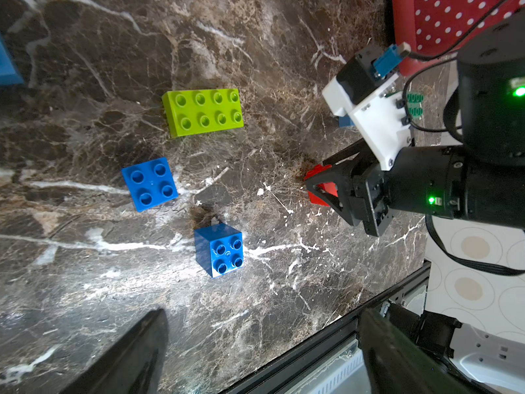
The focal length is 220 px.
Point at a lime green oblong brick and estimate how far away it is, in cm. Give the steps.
Position in the image: (199, 111)
Edges: (166, 115), (240, 104)
Size in the image = √((240 - 166)² + (115 - 104)²) = 75 px
Physical size ≈ 6.5 cm
Distance from the camera = focal length × physical size / size in the image = 220 × 6.5 / 75 = 19.1 cm
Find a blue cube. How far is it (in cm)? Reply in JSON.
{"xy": [219, 238], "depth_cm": 18.8}
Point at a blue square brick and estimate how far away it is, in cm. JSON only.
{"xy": [149, 181], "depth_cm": 16.7}
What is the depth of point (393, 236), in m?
0.496
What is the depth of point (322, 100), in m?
0.300
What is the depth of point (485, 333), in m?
0.358
